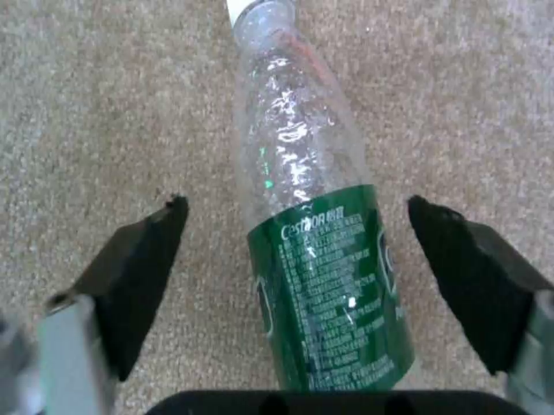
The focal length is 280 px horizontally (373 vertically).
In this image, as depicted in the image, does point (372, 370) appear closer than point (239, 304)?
Yes

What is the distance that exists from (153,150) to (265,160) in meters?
0.079

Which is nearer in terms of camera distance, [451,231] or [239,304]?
[451,231]

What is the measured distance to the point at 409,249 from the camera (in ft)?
0.525

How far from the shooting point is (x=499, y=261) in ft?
0.266

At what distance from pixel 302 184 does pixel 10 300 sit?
17.5 cm

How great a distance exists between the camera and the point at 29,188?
0.161 meters

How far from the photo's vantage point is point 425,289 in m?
0.159

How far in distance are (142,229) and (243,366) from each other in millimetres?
93

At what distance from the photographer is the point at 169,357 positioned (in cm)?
15.8

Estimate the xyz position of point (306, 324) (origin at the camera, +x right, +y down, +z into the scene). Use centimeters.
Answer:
(1.0, 3.2, 10.5)

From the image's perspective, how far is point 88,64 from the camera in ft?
0.539

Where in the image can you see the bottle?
(318, 253)

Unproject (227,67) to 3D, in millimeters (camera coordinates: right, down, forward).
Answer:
(-30, -62, 164)

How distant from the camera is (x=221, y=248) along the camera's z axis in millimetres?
160

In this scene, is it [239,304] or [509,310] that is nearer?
[509,310]

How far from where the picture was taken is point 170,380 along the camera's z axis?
15.7 cm

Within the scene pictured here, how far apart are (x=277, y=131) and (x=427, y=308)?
0.375 ft
